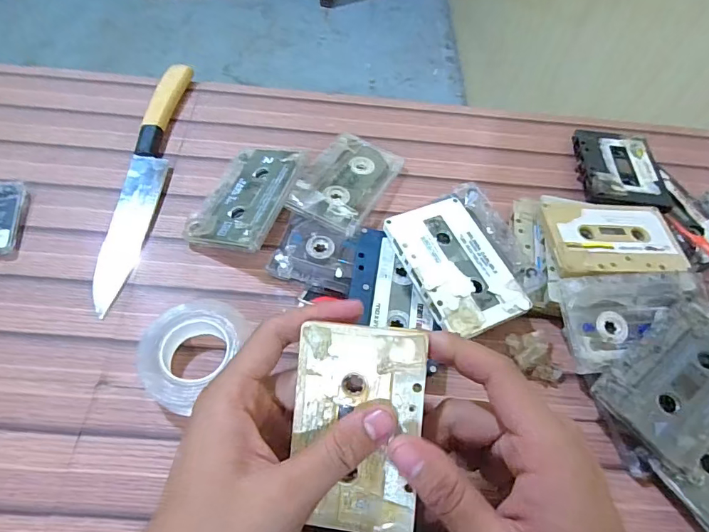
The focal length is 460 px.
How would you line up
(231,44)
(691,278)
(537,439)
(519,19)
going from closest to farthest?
(537,439) < (691,278) < (519,19) < (231,44)

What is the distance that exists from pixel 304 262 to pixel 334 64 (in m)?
1.584

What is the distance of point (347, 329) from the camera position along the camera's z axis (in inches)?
9.15

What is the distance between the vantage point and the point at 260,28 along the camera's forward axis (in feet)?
5.870

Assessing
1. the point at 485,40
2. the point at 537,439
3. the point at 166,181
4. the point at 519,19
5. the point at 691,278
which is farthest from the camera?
the point at 485,40

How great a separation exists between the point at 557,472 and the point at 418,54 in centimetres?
185.2

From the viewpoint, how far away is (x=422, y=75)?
1726 mm

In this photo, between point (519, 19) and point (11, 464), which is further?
point (519, 19)

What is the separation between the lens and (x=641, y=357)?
0.286 metres

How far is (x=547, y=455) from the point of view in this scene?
0.190 metres

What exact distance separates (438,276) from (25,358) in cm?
27.2

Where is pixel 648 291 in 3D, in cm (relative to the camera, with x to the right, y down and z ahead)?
(20.0, 1.8, 31.5)

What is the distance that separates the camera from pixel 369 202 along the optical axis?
1.209 ft

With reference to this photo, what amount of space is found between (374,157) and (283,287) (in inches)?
5.71

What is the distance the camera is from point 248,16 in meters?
1.822

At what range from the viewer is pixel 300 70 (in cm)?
167.9

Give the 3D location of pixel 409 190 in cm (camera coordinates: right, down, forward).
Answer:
(4.7, -6.5, 39.5)

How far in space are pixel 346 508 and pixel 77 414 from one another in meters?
0.174

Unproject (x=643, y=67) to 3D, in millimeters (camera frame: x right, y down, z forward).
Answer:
(433, -298, 693)

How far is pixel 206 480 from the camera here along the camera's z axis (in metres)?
0.195

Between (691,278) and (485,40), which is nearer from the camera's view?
(691,278)

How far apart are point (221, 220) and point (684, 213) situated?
37.9cm

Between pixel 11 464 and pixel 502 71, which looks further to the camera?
pixel 502 71
